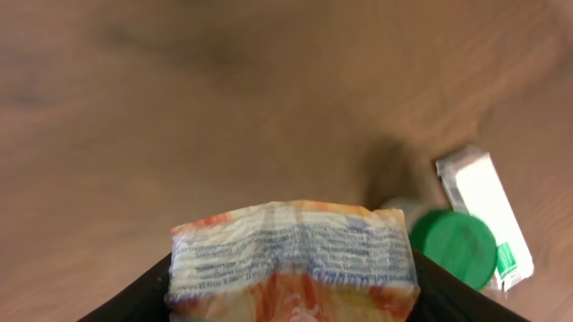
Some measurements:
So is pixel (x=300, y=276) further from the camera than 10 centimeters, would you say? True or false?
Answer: false
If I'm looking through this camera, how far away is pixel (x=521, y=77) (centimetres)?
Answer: 34.6
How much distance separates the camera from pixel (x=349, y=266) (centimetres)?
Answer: 6.9
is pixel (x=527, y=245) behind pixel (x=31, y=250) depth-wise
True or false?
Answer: true
